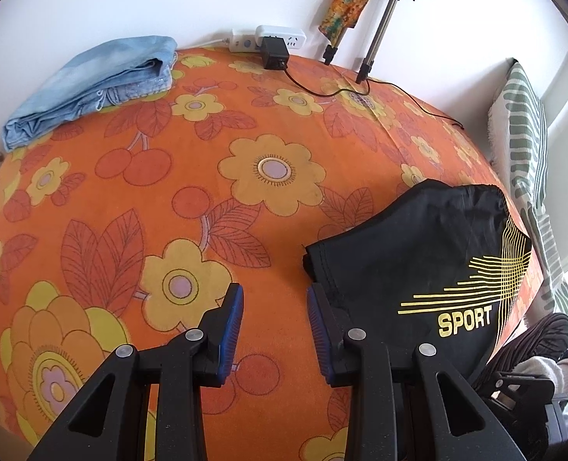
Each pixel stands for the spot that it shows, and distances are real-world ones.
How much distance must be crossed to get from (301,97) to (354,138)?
0.11m

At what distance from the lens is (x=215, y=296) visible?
0.16 metres

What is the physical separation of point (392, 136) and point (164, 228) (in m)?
0.36

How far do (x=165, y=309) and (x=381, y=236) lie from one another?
0.20m

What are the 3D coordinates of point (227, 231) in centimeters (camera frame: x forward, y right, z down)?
(18.5, -4.5, 0.1)

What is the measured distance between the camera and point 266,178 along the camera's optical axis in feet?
0.73

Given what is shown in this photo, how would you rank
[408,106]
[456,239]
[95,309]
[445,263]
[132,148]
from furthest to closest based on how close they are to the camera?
[408,106] > [456,239] > [445,263] > [132,148] > [95,309]

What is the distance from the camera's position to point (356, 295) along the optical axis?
17.8 centimetres

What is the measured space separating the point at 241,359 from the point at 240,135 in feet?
0.72

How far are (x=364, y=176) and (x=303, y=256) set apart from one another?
13.6cm

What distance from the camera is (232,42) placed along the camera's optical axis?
0.35 m

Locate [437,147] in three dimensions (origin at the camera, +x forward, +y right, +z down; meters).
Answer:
(0.403, 0.326, -0.173)

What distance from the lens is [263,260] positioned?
0.18 metres

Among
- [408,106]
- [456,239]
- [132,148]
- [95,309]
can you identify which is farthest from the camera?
[408,106]

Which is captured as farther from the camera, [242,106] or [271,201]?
[242,106]

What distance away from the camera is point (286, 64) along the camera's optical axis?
0.34 m

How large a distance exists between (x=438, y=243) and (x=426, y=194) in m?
0.07

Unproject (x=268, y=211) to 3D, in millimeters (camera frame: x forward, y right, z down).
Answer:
(205, -13, -17)

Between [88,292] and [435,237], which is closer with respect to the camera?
[88,292]

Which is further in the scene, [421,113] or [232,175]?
[421,113]

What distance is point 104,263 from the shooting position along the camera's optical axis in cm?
14.4

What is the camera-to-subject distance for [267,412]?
4.94 inches

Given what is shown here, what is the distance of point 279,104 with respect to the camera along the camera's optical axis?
0.983ft
